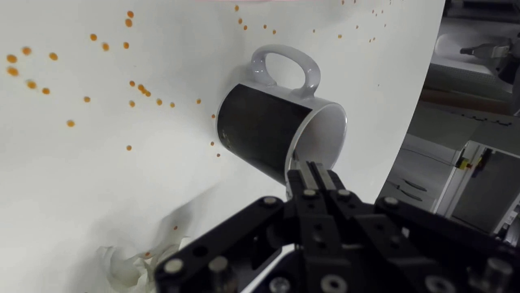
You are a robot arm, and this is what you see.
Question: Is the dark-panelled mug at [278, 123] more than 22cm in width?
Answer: No.

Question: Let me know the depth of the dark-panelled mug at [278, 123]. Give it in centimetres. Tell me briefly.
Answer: The z-distance from the camera to the dark-panelled mug at [278, 123] is 23cm.

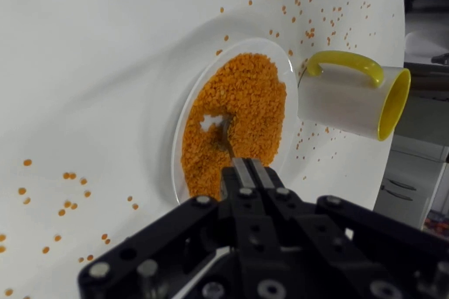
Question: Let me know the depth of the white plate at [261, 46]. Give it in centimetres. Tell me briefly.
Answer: The z-distance from the camera to the white plate at [261, 46] is 27cm.

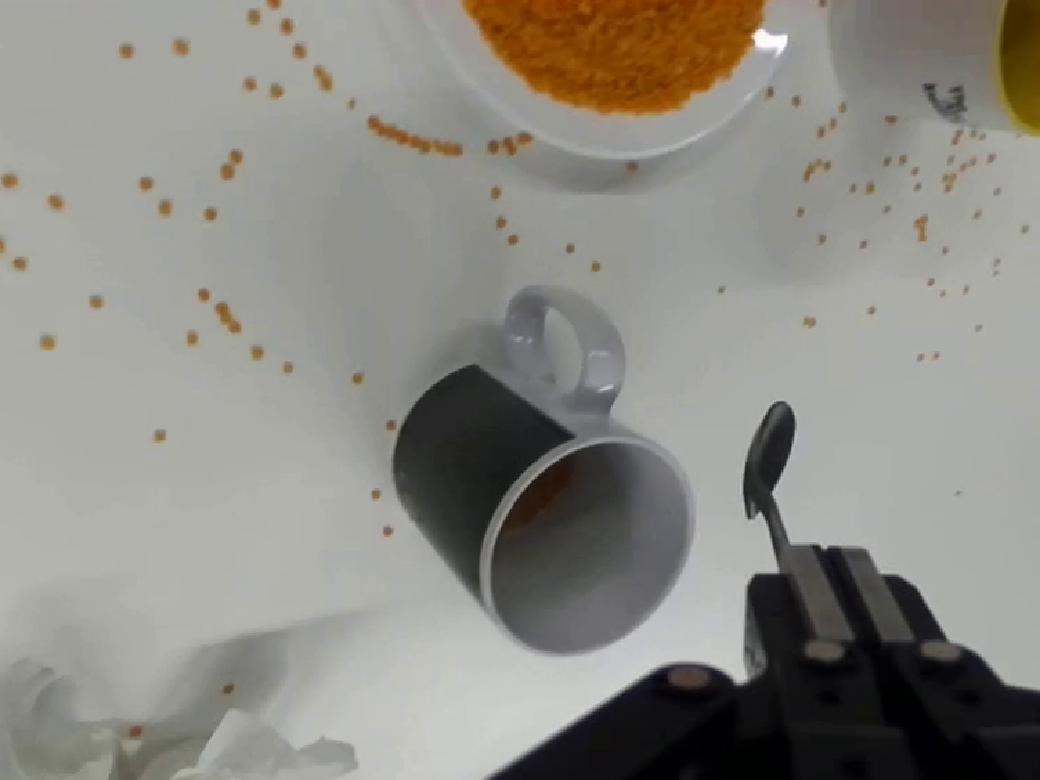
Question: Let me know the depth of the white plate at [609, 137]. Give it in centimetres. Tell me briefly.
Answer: The z-distance from the camera to the white plate at [609, 137] is 37cm.

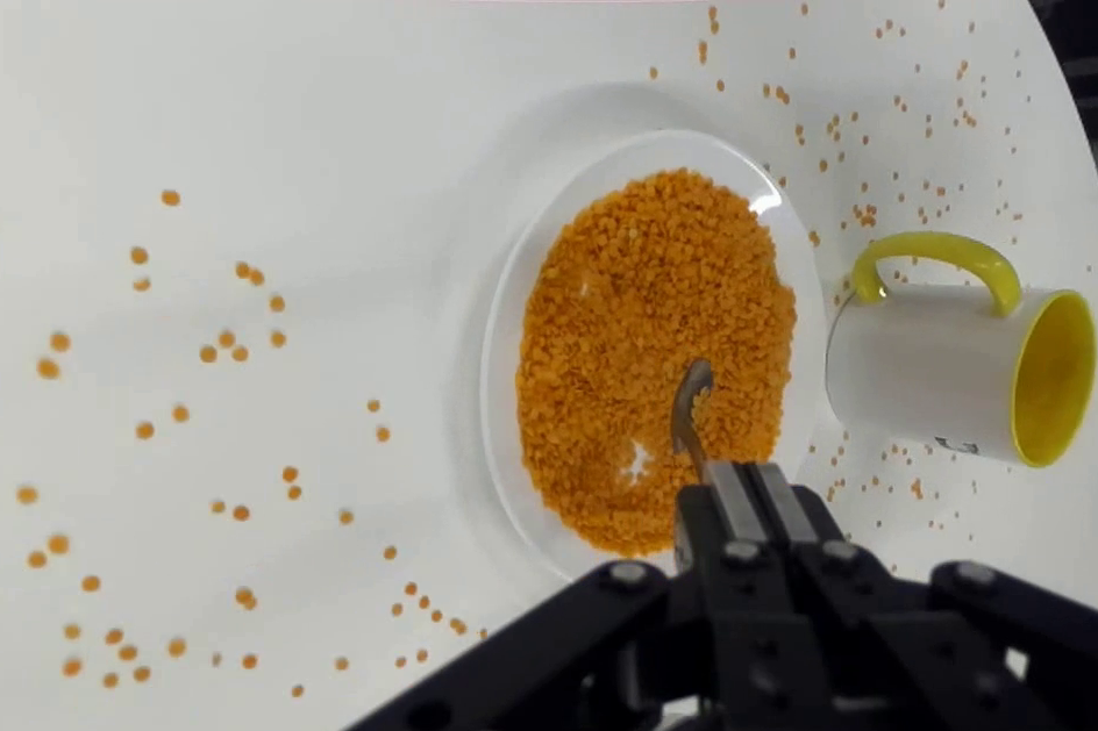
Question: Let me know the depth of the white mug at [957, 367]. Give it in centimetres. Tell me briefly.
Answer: The z-distance from the camera to the white mug at [957, 367] is 35cm.

